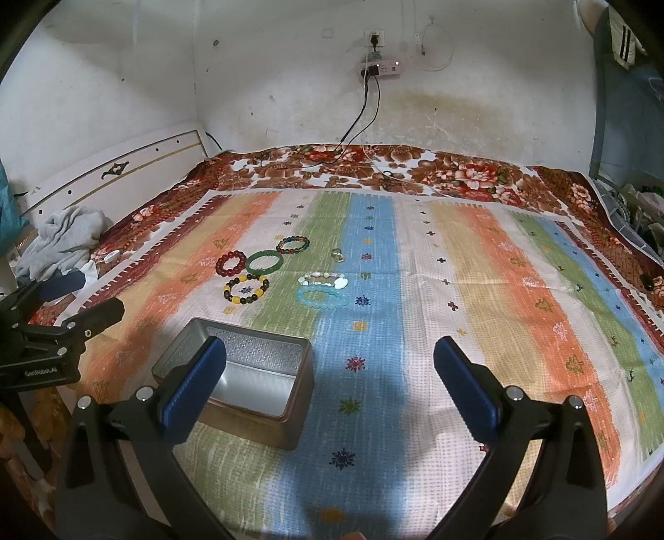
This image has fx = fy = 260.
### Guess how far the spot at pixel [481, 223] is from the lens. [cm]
59.2

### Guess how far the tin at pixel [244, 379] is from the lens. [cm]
26.8

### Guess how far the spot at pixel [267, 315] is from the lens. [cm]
35.4

